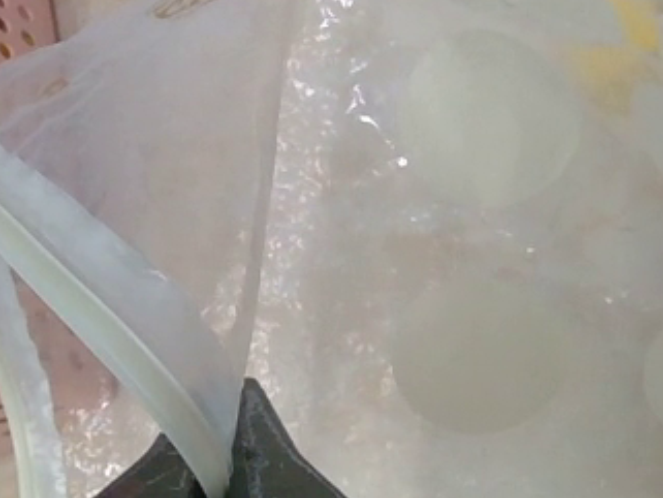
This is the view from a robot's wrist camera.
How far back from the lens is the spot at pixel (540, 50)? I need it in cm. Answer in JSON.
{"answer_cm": 27.9}
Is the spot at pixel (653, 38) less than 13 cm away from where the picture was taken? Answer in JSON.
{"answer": false}
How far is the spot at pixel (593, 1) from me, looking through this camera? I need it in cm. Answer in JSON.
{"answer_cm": 28.4}
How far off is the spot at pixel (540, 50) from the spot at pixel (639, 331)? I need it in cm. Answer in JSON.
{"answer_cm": 8.9}
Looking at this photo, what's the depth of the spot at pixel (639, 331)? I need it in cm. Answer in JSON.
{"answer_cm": 25.6}
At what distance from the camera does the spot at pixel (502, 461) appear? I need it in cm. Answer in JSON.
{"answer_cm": 26.8}
